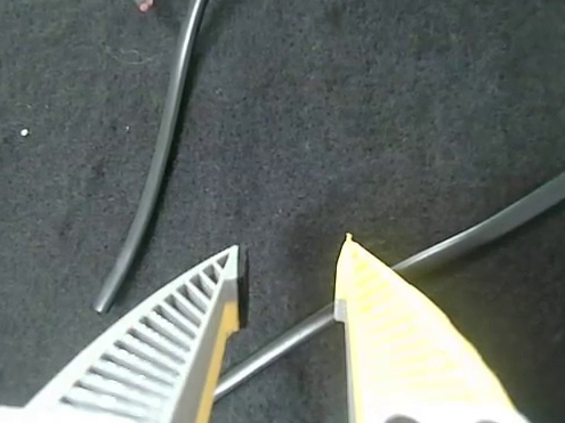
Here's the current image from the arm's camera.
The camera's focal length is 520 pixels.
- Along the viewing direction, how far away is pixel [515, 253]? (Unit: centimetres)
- 12.1 cm
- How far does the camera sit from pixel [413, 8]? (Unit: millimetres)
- 125 mm
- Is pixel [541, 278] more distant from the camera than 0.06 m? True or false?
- True
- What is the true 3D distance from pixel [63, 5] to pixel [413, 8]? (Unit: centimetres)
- 10.3 cm
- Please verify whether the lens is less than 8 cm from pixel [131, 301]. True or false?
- False
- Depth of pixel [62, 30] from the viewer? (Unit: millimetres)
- 154 mm
